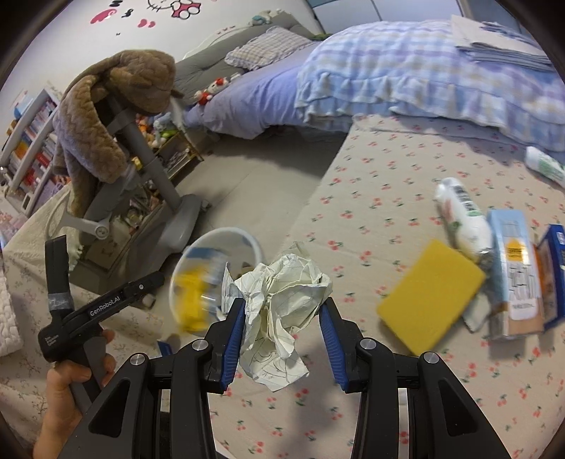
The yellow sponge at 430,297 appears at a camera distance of 14.0 cm.
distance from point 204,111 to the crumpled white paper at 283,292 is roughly 141.1 cm
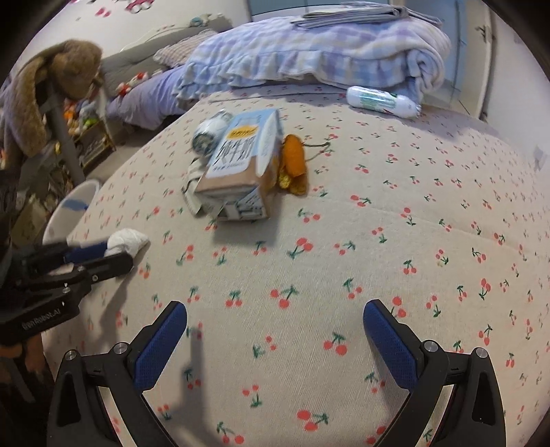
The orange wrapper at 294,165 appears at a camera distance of 16.5 cm.
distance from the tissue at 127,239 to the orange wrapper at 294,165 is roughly 15.5 cm
